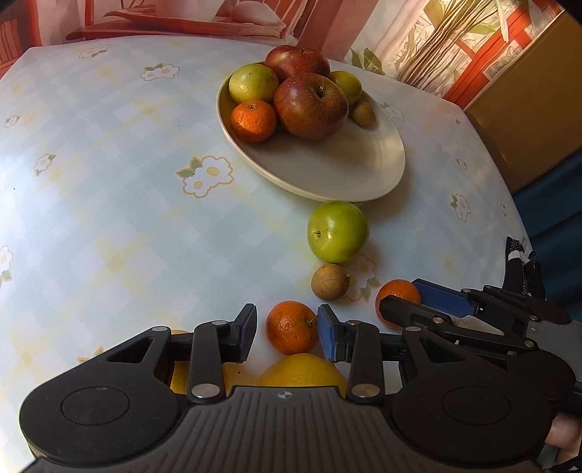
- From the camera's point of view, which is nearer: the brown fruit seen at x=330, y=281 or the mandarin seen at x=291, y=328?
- The mandarin
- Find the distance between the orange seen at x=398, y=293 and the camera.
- 19.1 centimetres
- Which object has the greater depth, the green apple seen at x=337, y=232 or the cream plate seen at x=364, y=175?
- The cream plate
